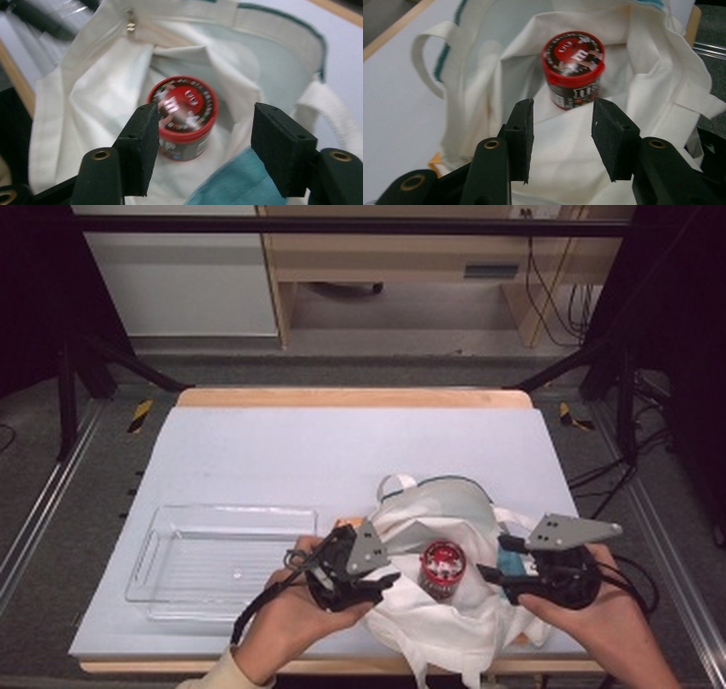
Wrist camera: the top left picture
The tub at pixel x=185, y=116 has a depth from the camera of 17.6 centimetres.
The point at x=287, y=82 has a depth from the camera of 21.4 centimetres.
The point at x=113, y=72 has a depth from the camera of 24.7 centimetres.
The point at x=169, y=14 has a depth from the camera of 24.6 centimetres.
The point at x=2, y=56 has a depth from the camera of 32.3 centimetres.
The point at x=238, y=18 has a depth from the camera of 21.7 centimetres.
